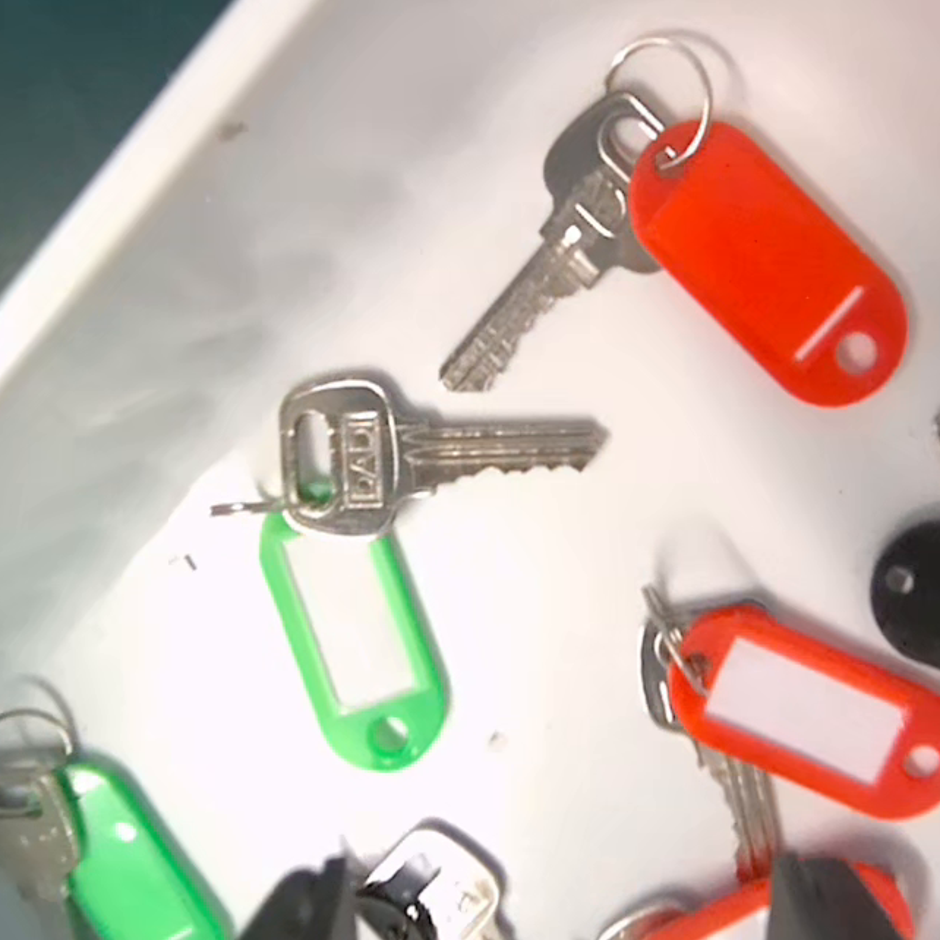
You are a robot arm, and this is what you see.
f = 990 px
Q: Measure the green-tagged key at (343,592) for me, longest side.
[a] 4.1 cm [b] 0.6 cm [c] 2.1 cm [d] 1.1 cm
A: [a] 4.1 cm
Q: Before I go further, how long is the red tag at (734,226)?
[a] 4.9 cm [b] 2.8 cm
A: [a] 4.9 cm
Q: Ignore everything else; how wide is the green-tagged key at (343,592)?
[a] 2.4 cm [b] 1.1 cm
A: [a] 2.4 cm
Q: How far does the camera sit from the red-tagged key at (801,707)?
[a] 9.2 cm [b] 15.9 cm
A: [b] 15.9 cm
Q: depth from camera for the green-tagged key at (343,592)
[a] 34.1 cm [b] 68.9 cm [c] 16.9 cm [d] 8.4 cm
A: [c] 16.9 cm
